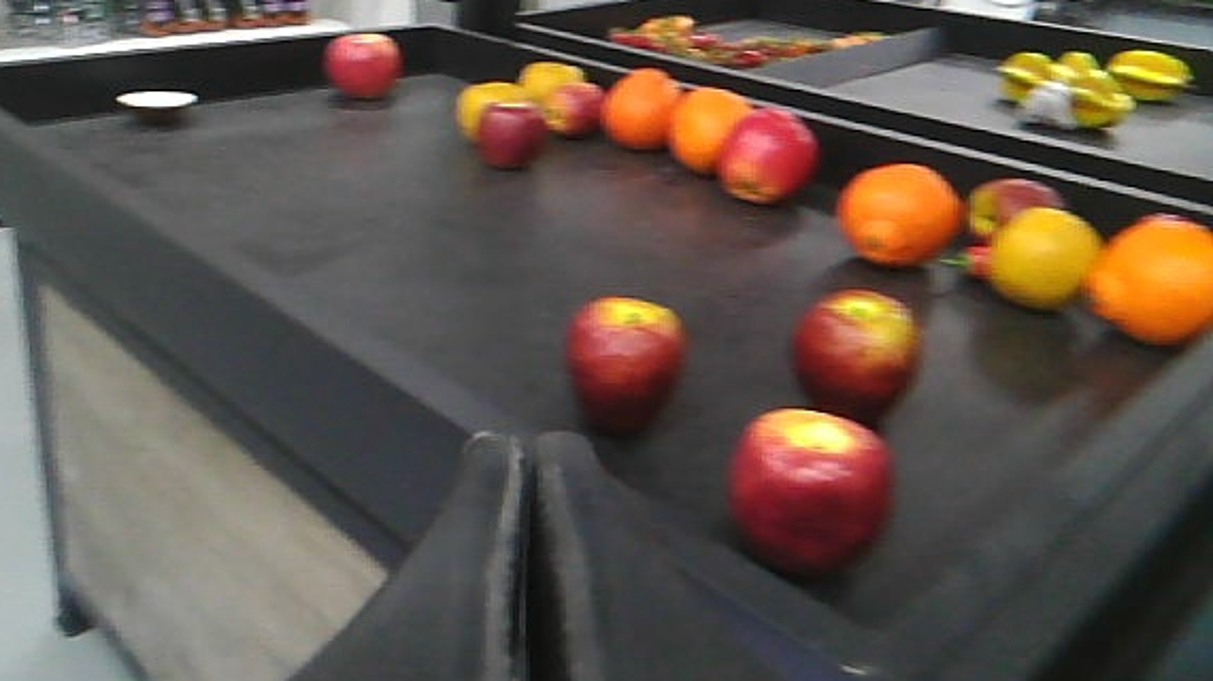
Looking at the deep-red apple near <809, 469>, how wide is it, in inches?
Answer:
2.9 inches
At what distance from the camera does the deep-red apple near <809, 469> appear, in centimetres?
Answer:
The deep-red apple near <809, 469> sits about 50.4 centimetres away.
